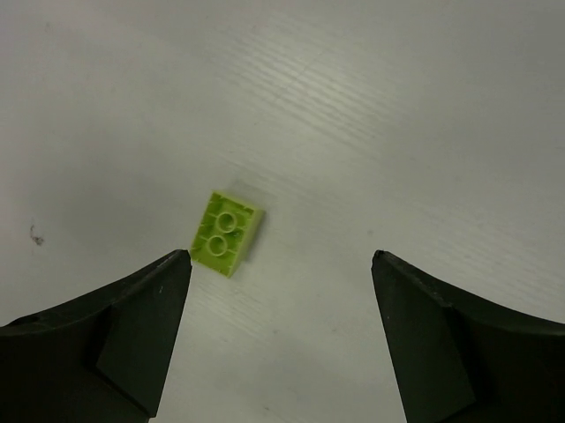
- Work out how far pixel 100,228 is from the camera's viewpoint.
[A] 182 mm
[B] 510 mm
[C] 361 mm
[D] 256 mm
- D
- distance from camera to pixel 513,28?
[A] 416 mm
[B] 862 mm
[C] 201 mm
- C
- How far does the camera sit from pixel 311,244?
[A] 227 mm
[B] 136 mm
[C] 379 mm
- A
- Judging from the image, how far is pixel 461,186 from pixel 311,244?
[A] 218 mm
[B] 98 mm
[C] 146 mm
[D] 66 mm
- B
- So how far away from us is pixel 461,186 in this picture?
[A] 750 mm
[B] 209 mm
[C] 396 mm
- B
